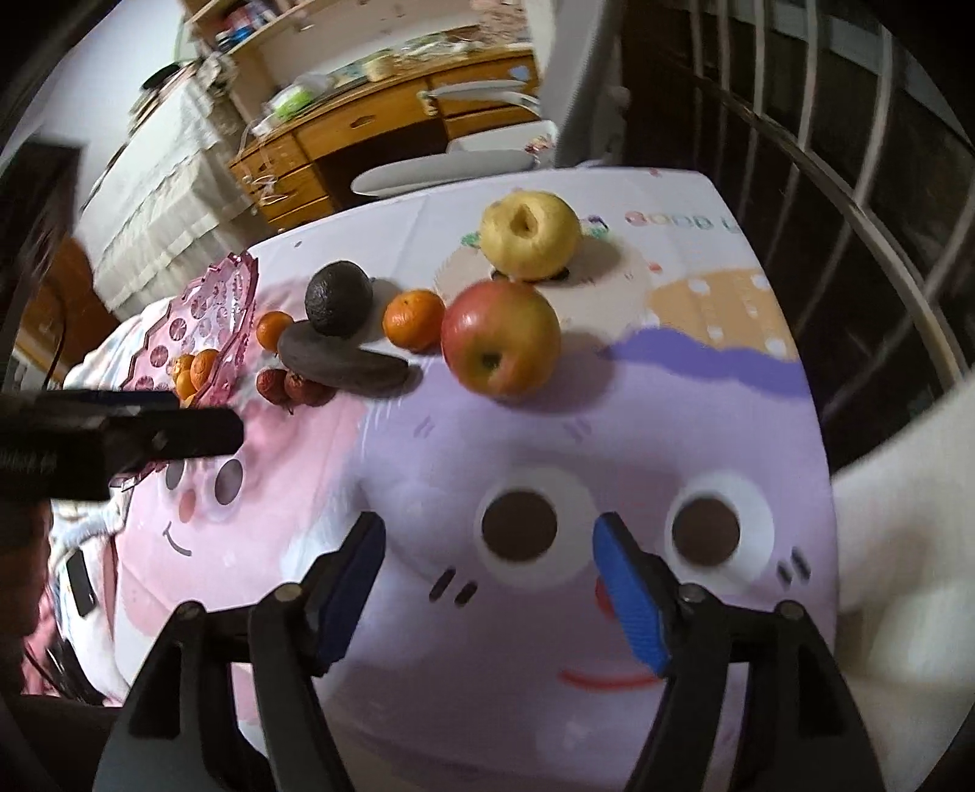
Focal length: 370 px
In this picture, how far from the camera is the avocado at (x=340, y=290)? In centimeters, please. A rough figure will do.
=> 25
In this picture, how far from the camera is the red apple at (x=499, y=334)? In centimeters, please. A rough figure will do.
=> 18
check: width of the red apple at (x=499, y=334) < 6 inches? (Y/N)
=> Y
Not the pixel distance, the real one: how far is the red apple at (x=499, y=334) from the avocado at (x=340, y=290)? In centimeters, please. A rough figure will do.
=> 15
